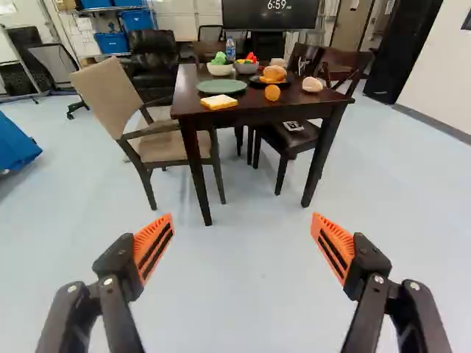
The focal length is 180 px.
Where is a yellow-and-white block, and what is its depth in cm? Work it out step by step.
Pixel: (218, 102)
Endpoints: (203, 105), (235, 99)
Apparent span = sqrt((235 - 203)^2 + (105 - 99)^2) = 33 px
Actual span ≈ 12.7 cm
Depth = focal length * actual span / apparent span = 180 * 12.7 / 33 = 69.3 cm
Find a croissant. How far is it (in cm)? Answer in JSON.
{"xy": [274, 73], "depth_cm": 91.9}
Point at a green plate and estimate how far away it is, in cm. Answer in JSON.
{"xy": [221, 87], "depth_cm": 86.9}
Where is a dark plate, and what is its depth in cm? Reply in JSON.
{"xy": [257, 79], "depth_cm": 98.8}
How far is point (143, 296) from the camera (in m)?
0.83
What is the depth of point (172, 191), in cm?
133.7
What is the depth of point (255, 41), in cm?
313.0
